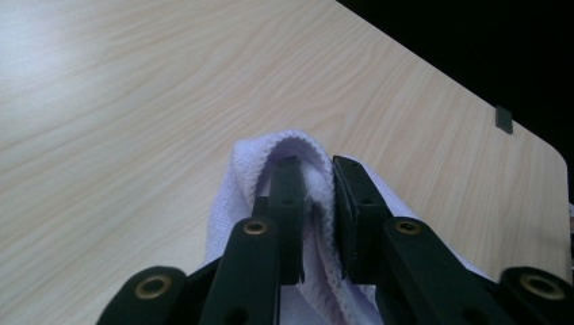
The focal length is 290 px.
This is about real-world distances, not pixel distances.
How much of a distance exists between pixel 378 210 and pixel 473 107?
359 millimetres

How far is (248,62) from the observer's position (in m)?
0.279

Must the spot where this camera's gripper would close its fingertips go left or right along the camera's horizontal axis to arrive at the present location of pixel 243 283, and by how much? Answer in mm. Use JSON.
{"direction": "left", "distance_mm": 18}

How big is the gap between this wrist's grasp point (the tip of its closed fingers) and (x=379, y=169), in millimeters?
159

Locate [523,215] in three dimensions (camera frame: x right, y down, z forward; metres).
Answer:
(0.225, 0.051, 0.278)

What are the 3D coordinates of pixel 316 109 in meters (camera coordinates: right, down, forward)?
(0.027, -0.050, 0.273)

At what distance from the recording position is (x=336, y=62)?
12.76 inches

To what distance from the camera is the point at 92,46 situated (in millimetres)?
232

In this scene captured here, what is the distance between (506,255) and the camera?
0.246m

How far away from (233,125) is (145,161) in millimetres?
71

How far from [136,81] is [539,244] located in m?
0.373

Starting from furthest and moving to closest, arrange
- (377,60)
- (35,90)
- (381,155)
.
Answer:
(377,60) > (381,155) > (35,90)

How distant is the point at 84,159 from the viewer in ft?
0.597

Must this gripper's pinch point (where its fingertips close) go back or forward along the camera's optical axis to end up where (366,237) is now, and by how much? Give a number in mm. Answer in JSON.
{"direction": "back", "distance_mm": 38}

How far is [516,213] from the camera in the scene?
0.278m

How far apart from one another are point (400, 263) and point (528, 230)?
292 mm

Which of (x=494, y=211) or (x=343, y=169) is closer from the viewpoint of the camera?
(x=343, y=169)

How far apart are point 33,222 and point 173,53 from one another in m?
0.166

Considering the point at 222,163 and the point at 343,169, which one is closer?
the point at 343,169

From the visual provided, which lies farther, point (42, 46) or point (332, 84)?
point (332, 84)

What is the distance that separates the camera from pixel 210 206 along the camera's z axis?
190mm

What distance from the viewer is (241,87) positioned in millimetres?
258

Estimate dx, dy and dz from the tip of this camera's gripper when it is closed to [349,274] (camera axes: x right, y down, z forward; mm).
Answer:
(8, 23, -33)

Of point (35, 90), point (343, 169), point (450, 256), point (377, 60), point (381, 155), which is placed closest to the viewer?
point (450, 256)

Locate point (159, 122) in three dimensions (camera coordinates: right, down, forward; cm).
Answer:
(-9.3, -2.9, 21.3)

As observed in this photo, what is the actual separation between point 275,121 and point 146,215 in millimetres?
124

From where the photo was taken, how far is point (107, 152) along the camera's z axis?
0.189 metres
